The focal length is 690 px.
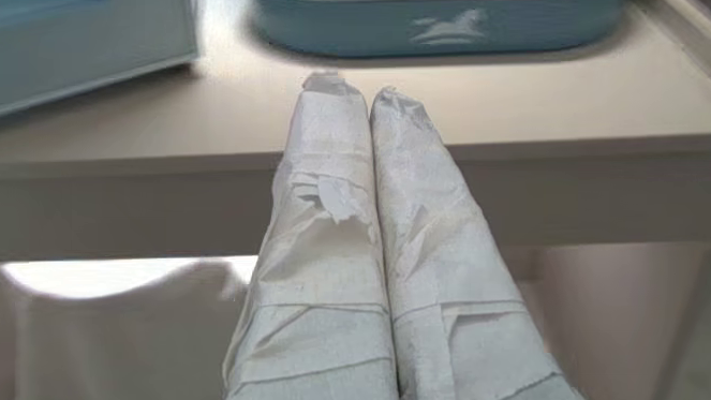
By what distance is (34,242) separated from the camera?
51.9 centimetres

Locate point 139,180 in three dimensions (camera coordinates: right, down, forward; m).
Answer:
(-0.152, -0.014, 0.484)

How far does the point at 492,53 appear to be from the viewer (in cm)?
57.9

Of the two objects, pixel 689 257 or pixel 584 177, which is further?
pixel 689 257

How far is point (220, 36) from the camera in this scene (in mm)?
610

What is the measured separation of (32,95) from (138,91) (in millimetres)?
79

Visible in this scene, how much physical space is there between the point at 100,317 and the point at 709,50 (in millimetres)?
611

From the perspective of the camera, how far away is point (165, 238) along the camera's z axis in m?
0.523

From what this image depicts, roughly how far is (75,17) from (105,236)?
165 mm

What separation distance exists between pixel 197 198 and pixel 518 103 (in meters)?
0.243

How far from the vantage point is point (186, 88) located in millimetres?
540

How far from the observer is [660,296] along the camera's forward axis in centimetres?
65.4

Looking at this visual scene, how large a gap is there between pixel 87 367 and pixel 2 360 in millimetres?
270

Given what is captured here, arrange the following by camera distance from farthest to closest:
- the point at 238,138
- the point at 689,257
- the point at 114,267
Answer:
the point at 114,267
the point at 689,257
the point at 238,138

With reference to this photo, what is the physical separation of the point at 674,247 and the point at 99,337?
1.849 feet

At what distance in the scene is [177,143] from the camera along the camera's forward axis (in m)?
0.484

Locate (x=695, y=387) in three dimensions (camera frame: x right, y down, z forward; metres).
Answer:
(0.645, 0.356, 1.401)

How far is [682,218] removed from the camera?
543 millimetres

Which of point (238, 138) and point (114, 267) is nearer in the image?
point (238, 138)

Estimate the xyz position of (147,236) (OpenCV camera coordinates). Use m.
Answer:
(-0.157, 0.027, 0.520)

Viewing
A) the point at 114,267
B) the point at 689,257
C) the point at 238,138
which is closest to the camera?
the point at 238,138

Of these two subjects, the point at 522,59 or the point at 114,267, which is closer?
the point at 522,59

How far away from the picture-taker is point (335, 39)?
1.866 feet
